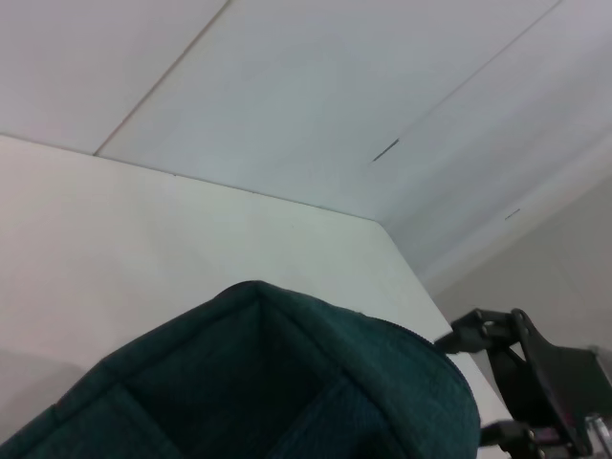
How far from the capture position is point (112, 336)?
390 mm

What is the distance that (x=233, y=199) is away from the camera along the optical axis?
0.647 meters

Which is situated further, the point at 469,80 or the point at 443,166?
the point at 443,166

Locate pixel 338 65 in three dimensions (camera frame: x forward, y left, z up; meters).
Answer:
(0.552, -0.036, 0.158)

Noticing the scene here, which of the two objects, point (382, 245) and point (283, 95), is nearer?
point (283, 95)

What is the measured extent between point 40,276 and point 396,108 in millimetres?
441

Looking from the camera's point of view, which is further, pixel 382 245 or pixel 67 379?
pixel 382 245

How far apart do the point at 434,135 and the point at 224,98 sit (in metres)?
0.369

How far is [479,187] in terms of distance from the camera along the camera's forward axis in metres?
1.078

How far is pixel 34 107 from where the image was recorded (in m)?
0.425

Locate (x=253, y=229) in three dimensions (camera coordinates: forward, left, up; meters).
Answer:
(0.639, 0.051, 0.004)

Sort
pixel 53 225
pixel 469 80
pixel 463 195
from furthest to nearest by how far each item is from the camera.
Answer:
pixel 463 195
pixel 469 80
pixel 53 225

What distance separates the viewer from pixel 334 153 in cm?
69.8

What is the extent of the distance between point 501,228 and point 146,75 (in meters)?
1.174

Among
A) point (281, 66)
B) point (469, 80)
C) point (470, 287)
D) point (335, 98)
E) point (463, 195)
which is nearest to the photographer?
point (281, 66)

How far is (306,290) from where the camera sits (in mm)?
645

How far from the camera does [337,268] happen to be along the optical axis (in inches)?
29.44

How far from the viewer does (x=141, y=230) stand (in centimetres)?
48.6

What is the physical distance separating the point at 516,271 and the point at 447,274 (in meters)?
0.226

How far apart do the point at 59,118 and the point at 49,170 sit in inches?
1.60

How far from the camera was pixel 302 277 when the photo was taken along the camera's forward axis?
25.88 inches

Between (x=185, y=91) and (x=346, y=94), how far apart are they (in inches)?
7.30

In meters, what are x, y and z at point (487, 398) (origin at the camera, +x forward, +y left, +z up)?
(0.864, -0.275, -0.245)
